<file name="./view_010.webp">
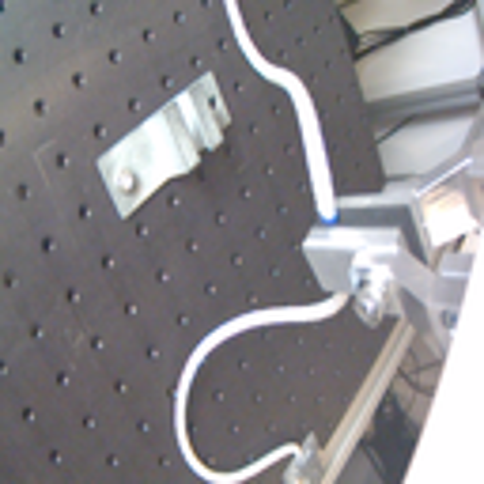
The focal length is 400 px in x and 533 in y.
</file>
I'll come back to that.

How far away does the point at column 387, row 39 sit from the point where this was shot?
1033 mm.
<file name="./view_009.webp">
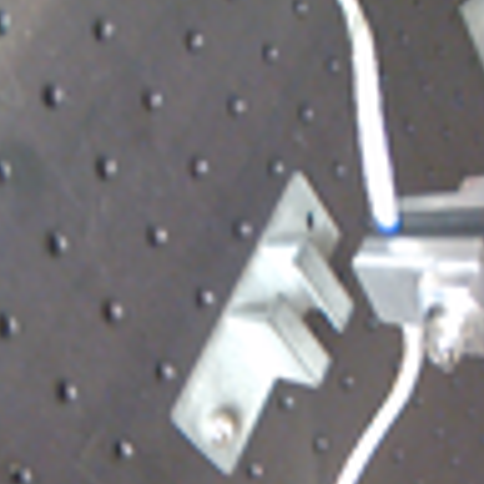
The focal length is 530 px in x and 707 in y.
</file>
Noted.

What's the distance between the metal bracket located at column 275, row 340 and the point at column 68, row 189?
78 mm.
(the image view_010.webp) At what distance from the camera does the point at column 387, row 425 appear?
450 mm.
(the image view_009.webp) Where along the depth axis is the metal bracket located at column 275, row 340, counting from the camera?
179 mm.
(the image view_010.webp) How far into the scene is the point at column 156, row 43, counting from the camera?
233 mm.
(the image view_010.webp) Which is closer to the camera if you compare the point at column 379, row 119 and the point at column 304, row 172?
The point at column 304, row 172.
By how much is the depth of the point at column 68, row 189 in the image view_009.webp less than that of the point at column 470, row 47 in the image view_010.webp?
685 mm.
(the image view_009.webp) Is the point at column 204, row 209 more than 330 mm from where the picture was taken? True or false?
False.
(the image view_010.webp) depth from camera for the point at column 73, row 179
205 mm.
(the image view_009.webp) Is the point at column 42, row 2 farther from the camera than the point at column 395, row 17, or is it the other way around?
The point at column 395, row 17.
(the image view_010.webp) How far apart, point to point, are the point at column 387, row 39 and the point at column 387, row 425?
875 mm.
